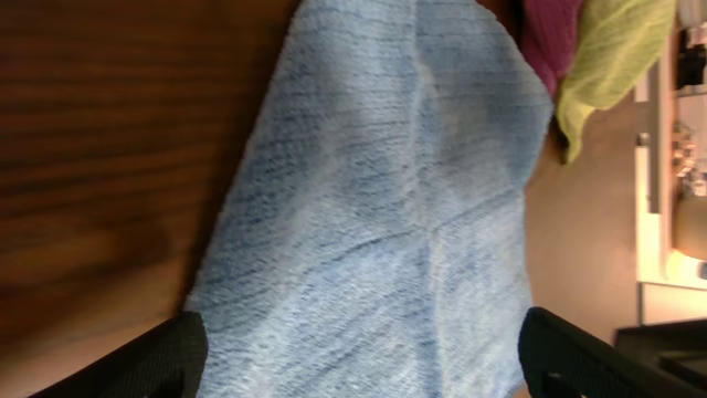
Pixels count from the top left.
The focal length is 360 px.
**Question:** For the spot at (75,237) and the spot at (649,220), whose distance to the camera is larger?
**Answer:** the spot at (649,220)

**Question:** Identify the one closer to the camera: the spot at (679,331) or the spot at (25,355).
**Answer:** the spot at (25,355)

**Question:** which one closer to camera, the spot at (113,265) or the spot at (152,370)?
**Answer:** the spot at (152,370)

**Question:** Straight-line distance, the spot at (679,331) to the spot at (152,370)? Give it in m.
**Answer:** 0.185 m

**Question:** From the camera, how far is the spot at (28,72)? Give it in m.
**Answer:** 0.093 m

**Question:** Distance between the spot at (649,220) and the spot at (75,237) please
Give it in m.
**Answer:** 1.116 m

